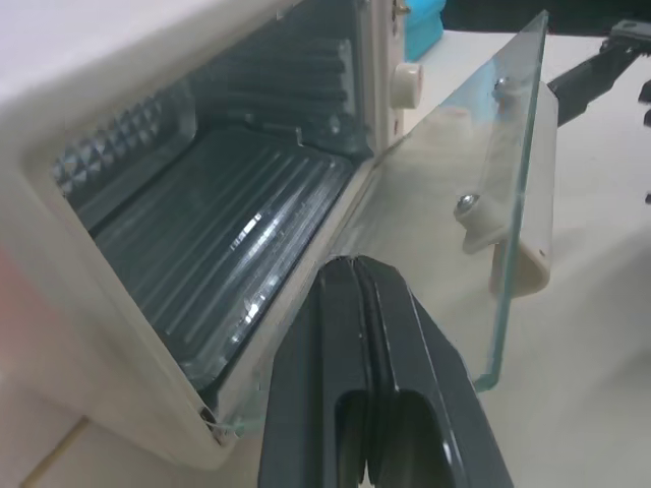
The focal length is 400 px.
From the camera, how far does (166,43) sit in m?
0.112

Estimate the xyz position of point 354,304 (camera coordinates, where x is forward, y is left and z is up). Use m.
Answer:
(0.073, -0.005, -0.011)

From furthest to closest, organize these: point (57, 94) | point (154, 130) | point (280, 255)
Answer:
point (154, 130)
point (280, 255)
point (57, 94)

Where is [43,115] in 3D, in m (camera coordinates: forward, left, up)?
(0.089, 0.064, 0.029)

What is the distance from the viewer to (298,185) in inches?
12.16

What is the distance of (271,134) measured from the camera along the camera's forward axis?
1.176ft

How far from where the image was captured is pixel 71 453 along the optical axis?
0.213 meters

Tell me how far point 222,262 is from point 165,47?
157mm

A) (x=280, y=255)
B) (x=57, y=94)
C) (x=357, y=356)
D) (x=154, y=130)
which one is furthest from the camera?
(x=154, y=130)

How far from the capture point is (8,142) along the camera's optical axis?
0.085m

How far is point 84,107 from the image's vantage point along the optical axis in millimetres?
96

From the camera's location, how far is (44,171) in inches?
3.63

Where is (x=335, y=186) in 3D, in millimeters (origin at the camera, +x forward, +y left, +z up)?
(303, -7, 45)

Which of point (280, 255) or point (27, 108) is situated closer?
point (27, 108)

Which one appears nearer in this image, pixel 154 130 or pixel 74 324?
pixel 74 324

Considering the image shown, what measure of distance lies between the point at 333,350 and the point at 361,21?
251mm

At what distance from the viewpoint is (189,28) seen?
0.117 meters

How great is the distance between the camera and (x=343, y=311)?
0.071 metres

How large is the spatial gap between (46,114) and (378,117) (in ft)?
0.808

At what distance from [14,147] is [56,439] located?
0.204 meters

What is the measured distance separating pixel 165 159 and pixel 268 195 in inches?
4.30

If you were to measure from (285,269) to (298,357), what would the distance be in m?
0.178

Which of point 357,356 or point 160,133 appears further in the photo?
point 160,133
